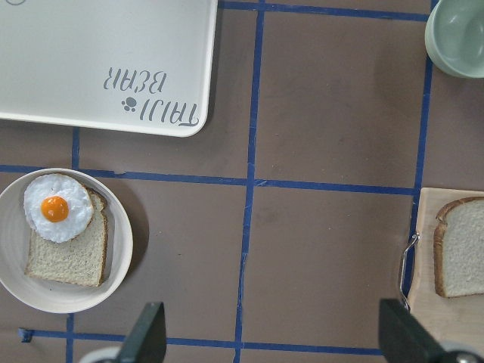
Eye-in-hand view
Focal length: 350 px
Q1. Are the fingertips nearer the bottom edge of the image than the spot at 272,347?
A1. no

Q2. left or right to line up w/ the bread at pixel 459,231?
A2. right

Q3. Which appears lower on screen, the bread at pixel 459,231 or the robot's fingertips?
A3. the robot's fingertips

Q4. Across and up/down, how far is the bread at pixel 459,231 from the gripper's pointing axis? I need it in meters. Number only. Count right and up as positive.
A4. (0.28, -0.04)

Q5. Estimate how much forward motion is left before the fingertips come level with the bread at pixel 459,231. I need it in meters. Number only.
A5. 0.31

